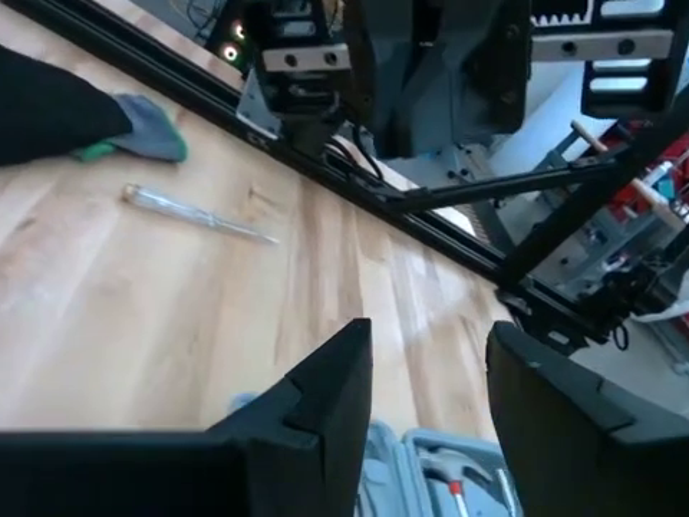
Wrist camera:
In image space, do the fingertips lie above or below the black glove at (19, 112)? Below
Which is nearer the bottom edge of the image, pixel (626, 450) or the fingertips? Pixel (626, 450)
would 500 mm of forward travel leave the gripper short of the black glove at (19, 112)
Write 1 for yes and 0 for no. 0
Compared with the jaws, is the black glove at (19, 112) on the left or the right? Left
